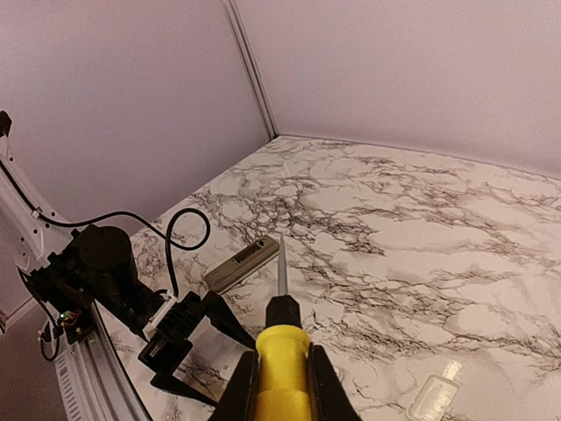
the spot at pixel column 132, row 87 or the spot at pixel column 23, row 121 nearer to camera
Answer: the spot at pixel column 23, row 121
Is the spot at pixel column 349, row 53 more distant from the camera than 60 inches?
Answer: no
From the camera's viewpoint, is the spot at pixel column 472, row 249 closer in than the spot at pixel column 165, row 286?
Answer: yes
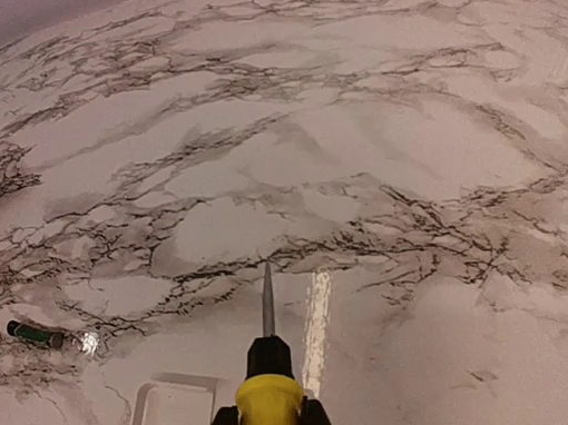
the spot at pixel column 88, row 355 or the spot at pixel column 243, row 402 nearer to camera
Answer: the spot at pixel column 243, row 402
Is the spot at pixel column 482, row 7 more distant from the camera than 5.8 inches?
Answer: yes
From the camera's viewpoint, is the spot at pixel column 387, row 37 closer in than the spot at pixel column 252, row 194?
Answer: no
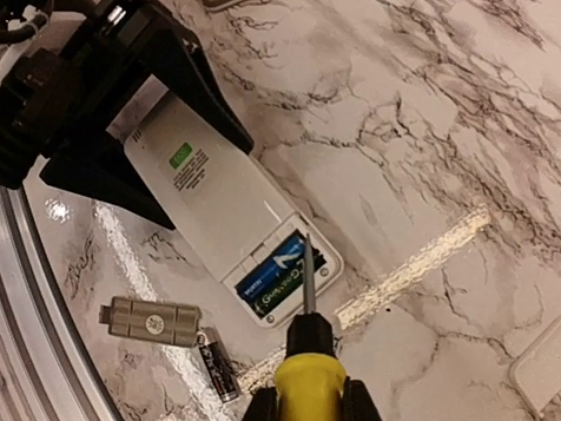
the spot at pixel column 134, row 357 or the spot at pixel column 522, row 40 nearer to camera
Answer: the spot at pixel column 134, row 357
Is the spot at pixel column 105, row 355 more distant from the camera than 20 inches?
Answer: no
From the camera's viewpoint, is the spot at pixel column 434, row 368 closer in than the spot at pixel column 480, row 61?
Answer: yes
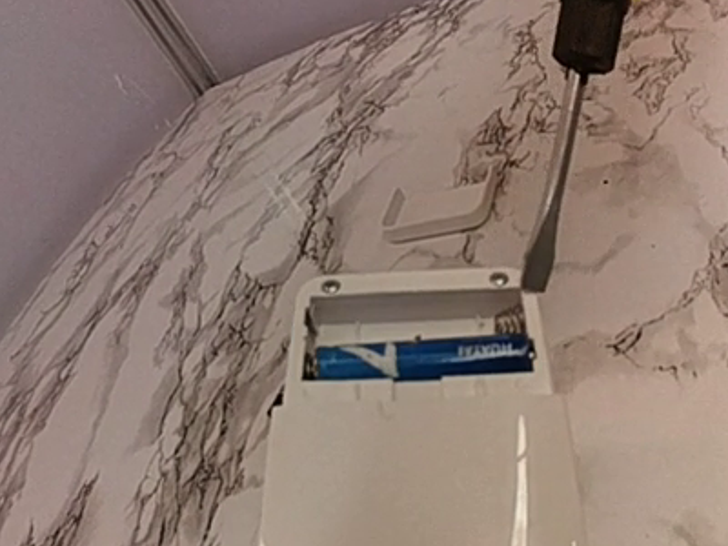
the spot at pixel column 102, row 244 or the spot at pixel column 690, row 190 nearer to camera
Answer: the spot at pixel column 690, row 190
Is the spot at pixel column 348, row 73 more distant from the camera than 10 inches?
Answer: yes
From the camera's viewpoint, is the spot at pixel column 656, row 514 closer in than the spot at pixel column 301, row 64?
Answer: yes
